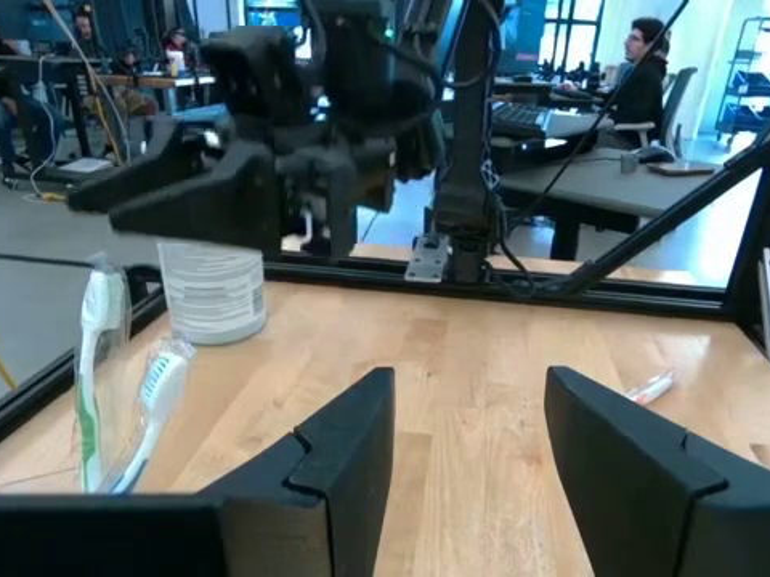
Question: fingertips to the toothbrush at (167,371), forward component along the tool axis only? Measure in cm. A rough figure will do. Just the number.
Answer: 11

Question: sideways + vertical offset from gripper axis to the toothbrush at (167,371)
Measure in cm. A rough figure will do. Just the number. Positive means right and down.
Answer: -12, 6

